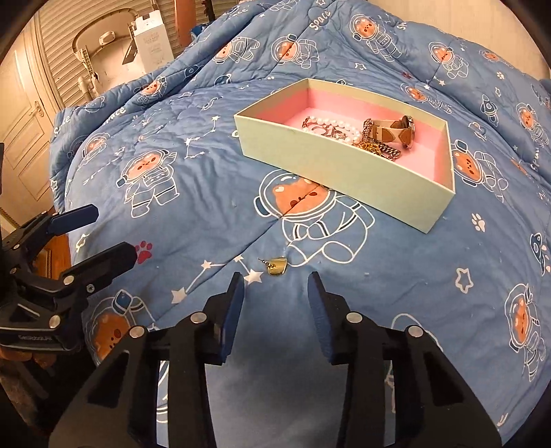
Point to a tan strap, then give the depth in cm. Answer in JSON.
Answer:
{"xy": [395, 132], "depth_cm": 18.2}

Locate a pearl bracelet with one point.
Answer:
[335, 127]

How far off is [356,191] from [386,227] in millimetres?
37

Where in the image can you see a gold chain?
(378,148)

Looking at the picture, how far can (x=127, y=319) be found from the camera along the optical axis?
0.362 feet

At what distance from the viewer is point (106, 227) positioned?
16.6cm

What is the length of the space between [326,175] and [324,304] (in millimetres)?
113

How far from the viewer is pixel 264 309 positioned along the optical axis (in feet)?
0.391

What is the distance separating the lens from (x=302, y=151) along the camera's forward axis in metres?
0.165

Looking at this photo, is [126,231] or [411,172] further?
[126,231]

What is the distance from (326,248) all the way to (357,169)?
2.46 inches

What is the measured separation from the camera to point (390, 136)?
0.587 ft

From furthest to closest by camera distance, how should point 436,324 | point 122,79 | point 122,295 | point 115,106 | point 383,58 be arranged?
point 122,79, point 115,106, point 383,58, point 122,295, point 436,324

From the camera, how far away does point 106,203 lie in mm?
190

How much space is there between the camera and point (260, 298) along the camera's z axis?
124 mm

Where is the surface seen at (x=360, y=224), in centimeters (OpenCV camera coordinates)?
(6.4, 0.2, 15.1)

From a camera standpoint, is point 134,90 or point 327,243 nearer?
point 327,243

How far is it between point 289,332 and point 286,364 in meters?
0.019

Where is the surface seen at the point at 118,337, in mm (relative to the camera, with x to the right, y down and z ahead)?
(-109, 81, 101)

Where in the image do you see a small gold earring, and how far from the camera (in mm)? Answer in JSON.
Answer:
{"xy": [276, 267], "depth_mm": 135}

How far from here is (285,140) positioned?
0.167 metres
